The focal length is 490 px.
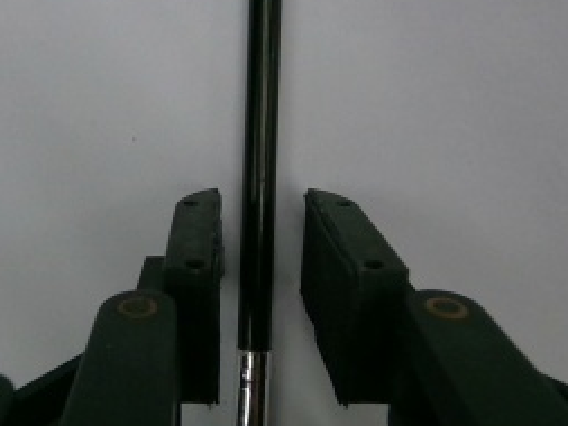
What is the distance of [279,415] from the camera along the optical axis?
116mm

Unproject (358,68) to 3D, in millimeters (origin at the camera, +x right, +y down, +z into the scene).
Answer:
(17, -34, 116)

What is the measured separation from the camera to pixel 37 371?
109 mm

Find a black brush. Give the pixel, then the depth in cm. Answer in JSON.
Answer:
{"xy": [261, 99], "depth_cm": 11.2}

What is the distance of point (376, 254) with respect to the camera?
76 mm

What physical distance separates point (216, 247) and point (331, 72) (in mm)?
56

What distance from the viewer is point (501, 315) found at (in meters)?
0.121

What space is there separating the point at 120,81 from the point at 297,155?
0.148ft

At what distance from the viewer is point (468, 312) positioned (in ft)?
0.230

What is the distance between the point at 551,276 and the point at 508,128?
36 millimetres

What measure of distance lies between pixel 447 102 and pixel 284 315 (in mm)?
63

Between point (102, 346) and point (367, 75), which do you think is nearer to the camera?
point (102, 346)

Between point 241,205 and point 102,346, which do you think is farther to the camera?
point 241,205

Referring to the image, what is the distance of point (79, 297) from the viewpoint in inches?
4.32

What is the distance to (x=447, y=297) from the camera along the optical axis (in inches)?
2.90

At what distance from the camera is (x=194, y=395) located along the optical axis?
0.076 metres

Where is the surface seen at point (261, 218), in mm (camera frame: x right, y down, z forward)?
(-5, 1, 112)
